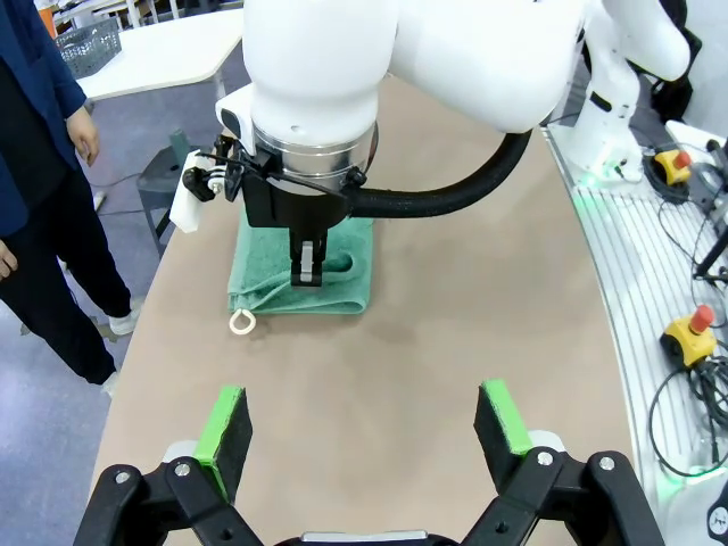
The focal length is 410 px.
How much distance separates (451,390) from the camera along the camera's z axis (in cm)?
42.0

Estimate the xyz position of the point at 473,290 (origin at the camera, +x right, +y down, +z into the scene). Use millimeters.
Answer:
(136, 12, 494)

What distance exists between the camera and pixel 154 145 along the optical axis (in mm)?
2194

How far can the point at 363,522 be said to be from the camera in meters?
0.34

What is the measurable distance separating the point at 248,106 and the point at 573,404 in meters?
0.43

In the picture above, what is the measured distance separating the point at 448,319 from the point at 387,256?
11.6 centimetres

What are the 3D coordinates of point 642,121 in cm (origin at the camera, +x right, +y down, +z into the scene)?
(194.3, -111.0, 225.8)

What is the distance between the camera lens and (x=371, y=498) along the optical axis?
357mm

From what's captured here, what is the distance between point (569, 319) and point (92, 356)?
125.1cm

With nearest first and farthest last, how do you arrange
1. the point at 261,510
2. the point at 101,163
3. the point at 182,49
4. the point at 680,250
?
1. the point at 261,510
2. the point at 680,250
3. the point at 182,49
4. the point at 101,163

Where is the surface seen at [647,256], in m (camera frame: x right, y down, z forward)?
(0.582, -0.049, 0.703)

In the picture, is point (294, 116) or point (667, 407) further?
point (667, 407)

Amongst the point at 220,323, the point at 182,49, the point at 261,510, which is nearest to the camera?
the point at 261,510

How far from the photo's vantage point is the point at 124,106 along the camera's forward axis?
2.53 metres

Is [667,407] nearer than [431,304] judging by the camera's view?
No

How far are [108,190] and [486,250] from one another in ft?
7.19

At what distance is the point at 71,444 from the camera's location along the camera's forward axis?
1188 millimetres

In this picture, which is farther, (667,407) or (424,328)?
(667,407)

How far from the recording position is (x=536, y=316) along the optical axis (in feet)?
1.54

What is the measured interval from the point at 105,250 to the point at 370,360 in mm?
1011

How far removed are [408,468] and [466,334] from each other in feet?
0.54

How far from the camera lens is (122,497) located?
0.242ft

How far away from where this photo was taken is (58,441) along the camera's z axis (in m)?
1.19
